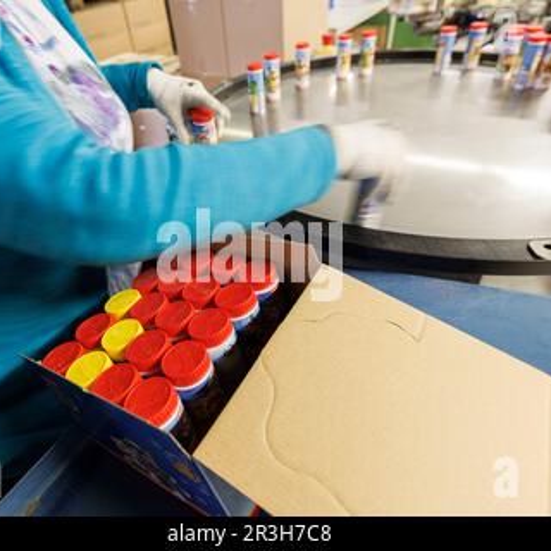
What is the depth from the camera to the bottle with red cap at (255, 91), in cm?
116.8
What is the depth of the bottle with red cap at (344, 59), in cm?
137.2
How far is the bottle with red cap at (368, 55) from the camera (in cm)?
139.0
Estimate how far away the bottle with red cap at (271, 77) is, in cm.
126.2
